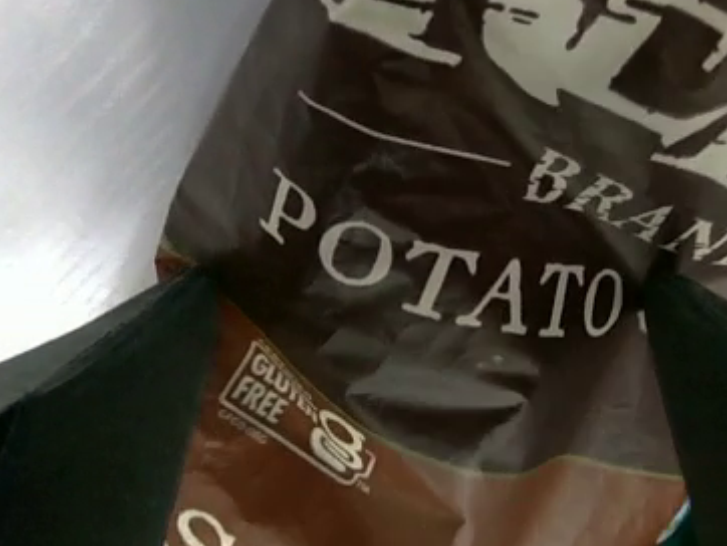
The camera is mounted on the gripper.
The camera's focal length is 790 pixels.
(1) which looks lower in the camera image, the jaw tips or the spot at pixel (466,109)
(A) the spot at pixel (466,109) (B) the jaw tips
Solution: (B)
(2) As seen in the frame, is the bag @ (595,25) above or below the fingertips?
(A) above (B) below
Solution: (A)
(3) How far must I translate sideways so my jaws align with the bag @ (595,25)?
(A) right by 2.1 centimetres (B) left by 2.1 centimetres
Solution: (A)
